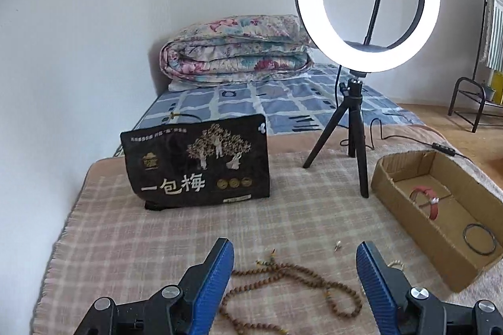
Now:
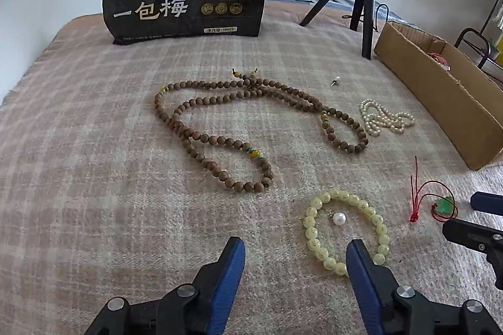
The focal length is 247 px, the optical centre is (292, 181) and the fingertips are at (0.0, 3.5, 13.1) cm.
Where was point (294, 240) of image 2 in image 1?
out of view
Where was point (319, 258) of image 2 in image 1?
out of view
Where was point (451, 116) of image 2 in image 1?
[435, 254]
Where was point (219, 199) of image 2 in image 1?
out of view
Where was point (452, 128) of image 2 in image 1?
[438, 261]
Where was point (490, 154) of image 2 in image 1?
[467, 281]
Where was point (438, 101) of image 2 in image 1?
[424, 241]
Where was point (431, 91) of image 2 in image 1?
[418, 233]
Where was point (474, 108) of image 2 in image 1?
[452, 251]
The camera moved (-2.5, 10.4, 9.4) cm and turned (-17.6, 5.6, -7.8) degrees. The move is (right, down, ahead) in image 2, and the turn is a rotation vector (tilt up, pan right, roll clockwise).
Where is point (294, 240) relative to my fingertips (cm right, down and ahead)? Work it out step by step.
In image 1: out of view, so can't triangulate
Depth ≈ 14.8 cm
Right of the camera ≈ 0.1 cm
Down from the camera ≈ 3.7 cm
From the fingertips = (right, down, depth) − fingertips = (0.1, 3.7, 14.8) − (0.0, 3.5, 13.1) = (0.1, 0.2, 1.7) cm
If I closed now, would that point be between the fingertips? no
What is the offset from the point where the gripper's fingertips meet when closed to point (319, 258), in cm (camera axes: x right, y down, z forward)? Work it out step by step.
In image 1: out of view, so can't triangulate
Depth ≈ 14.3 cm
Right of the camera ≈ 1.6 cm
Down from the camera ≈ 4.7 cm
From the fingertips = (right, down, depth) − fingertips = (1.6, 4.7, 14.3) − (0.0, 3.5, 13.1) = (1.6, 1.2, 1.2) cm
If I closed now, would that point be between the fingertips? maybe
